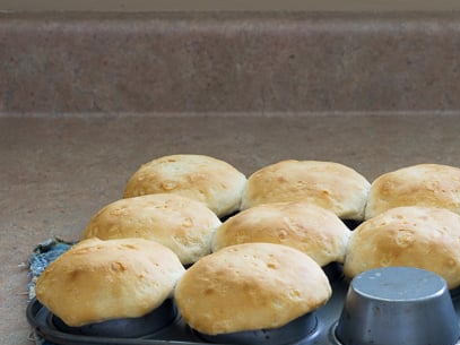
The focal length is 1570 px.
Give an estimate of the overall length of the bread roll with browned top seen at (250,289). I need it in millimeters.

89 millimetres or so.

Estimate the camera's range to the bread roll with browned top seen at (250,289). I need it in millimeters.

Depth: 904 millimetres.

